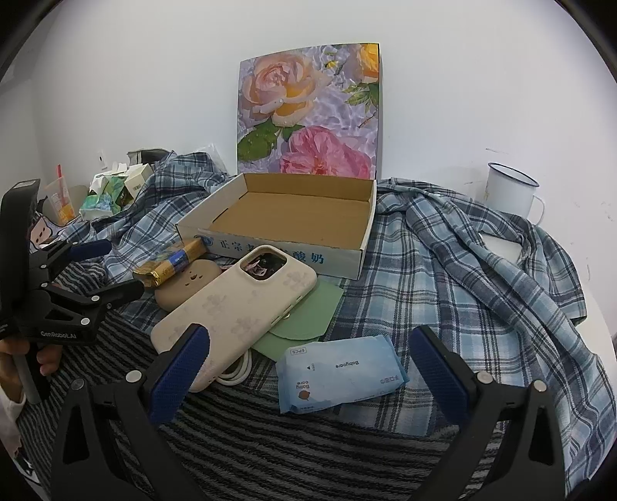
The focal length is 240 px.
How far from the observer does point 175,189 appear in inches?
17.61

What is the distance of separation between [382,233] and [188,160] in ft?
1.512

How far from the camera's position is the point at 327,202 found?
371 mm

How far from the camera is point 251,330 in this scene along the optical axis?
16.4 cm

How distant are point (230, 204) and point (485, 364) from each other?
41.6cm

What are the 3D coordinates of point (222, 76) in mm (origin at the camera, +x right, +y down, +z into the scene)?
(-202, -429, 414)

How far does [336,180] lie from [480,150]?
0.322m

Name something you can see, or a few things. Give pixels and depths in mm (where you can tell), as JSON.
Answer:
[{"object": "blue wet-wipe pack", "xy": [343, 374], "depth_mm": 133}, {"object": "blue plaid shirt", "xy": [462, 269], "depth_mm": 218}, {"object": "cream phone case", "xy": [238, 304], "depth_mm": 181}, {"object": "green pouch", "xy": [305, 316], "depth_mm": 192}, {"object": "empty open cardboard box", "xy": [293, 216], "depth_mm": 346}, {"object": "white enamel mug", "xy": [508, 192]}]

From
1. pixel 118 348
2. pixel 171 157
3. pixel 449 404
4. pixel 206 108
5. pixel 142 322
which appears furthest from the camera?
pixel 171 157

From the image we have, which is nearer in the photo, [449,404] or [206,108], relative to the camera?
[449,404]

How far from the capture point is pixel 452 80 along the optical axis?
29.1cm

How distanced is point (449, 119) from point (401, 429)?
1.621ft

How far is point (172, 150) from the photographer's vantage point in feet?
1.903

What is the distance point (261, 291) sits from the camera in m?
0.191

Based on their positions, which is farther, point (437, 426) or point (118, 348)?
point (118, 348)

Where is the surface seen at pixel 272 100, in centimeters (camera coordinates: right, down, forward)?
(-7.1, -31.3, 39.5)

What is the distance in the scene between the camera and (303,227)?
0.323 meters

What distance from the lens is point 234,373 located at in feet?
0.494
